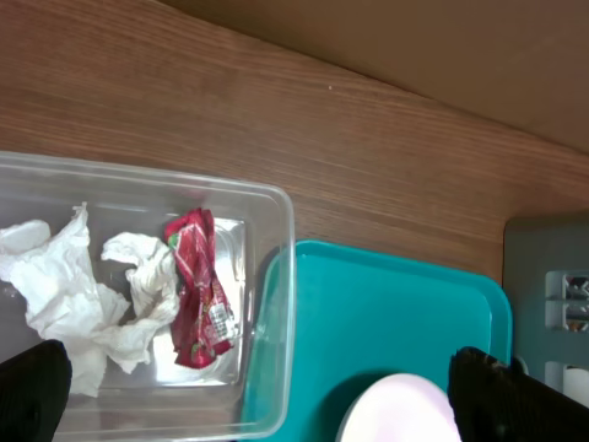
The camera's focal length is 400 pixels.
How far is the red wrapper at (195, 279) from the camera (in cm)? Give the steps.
Actual size ≈ 13.1 cm
Opposite edges: (186, 214), (208, 365)
Apparent size = √((208 − 186)² + (365 − 214)²) = 153 px
Distance from the camera = focal length × actual size / apparent size = 400 × 13.1 / 153 = 34.2 cm
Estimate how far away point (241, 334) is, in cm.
38.7
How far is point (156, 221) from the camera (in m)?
0.370
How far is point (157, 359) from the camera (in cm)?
35.4
